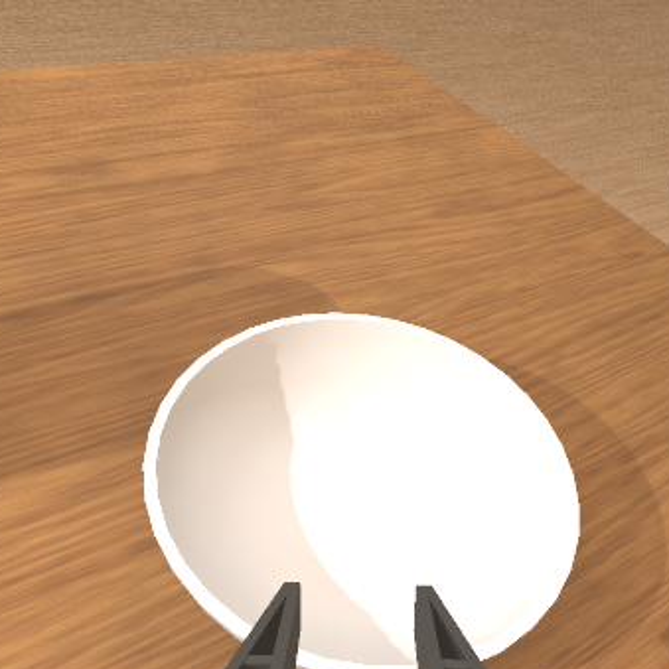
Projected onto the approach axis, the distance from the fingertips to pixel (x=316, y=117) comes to 13.1 inches.
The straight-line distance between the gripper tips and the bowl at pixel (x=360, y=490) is 4.3 inches.
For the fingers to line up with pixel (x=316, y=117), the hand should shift 1.1 inches to the left.
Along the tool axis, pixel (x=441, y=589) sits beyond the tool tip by 3.1 inches.
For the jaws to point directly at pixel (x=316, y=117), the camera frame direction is up.
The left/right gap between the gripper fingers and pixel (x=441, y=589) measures 0.9 inches to the right.
